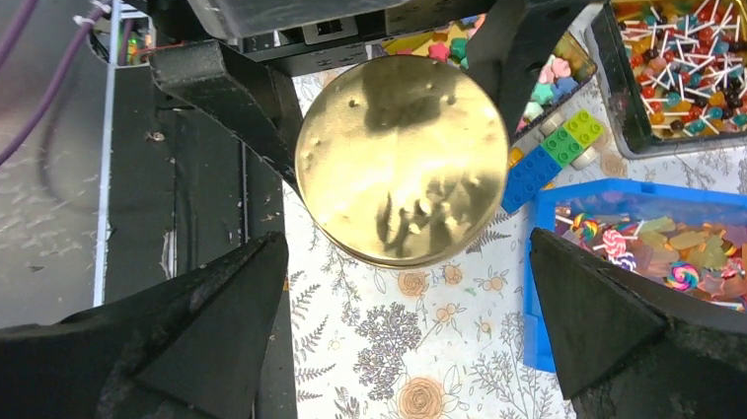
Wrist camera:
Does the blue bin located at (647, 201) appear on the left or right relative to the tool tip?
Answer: Hmm, right.
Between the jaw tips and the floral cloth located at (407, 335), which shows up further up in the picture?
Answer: In the picture, the jaw tips appear further up.
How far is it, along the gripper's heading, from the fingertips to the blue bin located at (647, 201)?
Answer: I'd say 13.3 centimeters.
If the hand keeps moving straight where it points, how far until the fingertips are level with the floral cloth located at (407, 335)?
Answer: The floral cloth located at (407, 335): 6.6 centimeters.
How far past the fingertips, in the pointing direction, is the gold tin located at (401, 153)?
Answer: 3.2 centimeters more.
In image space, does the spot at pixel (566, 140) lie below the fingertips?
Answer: No.
